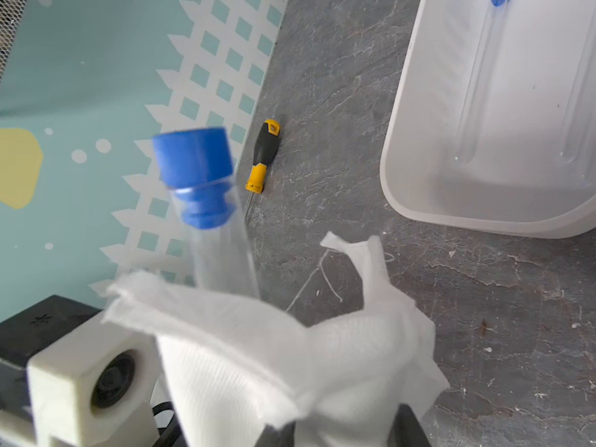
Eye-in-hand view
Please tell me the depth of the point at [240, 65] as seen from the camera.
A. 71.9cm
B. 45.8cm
A
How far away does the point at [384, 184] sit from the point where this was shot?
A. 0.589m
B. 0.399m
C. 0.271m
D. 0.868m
C
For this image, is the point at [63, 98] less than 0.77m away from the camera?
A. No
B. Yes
B
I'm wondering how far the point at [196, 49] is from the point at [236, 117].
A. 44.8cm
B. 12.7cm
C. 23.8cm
B
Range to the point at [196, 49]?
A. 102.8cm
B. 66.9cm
B
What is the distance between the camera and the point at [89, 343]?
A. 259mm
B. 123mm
B
